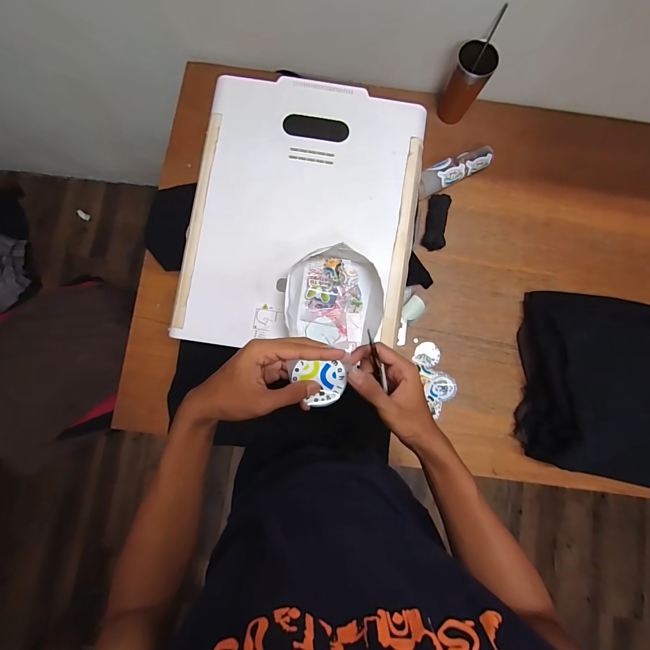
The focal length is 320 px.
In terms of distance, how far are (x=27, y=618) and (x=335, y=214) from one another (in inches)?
85.21

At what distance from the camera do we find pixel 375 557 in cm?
31.8

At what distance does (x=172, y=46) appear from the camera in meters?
1.523

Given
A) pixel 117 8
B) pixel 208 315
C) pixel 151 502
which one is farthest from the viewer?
pixel 117 8

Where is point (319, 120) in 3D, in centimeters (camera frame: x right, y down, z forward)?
(-0.9, -38.2, 60.2)

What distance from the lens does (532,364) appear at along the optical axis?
70.8 centimetres

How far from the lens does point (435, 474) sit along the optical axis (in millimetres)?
379

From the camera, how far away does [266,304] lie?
568 millimetres

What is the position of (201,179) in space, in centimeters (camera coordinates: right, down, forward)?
(-22.7, -26.8, 59.1)

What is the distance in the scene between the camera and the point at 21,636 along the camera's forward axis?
1419mm

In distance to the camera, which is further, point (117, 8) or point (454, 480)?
point (117, 8)

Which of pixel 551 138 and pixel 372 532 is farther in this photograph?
pixel 551 138

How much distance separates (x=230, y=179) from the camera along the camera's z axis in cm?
59.2

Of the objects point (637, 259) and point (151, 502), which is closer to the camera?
point (151, 502)

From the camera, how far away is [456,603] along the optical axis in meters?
0.276

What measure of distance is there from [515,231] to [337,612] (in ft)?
2.654

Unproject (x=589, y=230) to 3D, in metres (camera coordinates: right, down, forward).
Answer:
(0.628, -0.223, 0.766)

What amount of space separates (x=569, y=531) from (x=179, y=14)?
117.45 inches

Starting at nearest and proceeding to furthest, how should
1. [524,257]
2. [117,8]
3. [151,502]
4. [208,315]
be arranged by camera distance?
[151,502]
[208,315]
[524,257]
[117,8]

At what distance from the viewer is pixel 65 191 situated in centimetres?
157.9

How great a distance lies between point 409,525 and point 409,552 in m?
0.059

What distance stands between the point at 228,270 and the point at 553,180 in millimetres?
781

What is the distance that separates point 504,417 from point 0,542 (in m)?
2.024
